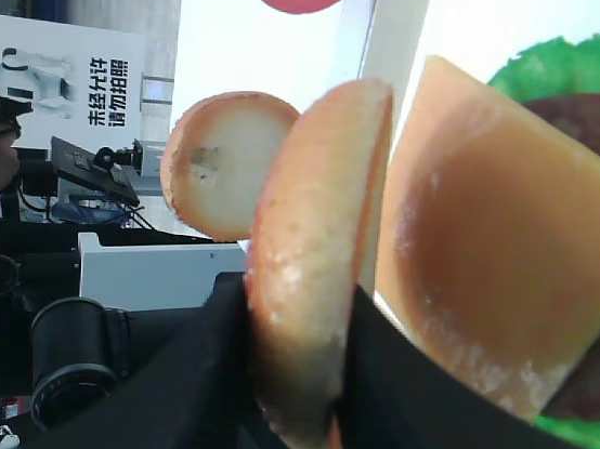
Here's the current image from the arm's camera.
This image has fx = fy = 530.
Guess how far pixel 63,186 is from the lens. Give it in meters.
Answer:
1.46 m.
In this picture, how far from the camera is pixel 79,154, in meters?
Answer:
1.24 m.
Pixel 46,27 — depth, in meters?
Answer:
2.62 m.
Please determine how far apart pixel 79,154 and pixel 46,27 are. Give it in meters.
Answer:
1.77 m.
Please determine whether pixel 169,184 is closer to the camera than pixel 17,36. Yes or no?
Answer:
Yes.
